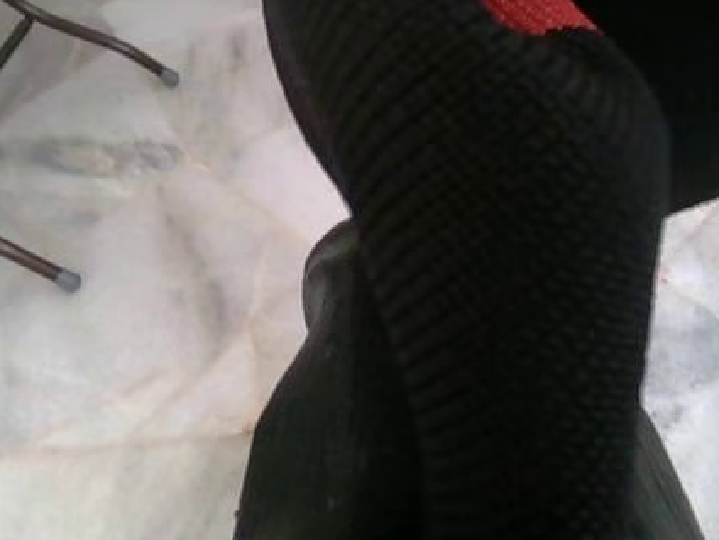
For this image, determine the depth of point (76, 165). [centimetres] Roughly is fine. approx. 99 centimetres
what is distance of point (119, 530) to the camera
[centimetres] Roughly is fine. approx. 74 centimetres
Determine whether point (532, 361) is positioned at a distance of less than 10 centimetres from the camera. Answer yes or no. yes
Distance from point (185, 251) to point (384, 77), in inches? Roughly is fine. approx. 34 inches
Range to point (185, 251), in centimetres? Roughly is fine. approx. 90 centimetres
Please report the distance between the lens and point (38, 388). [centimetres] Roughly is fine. approx. 84 centimetres
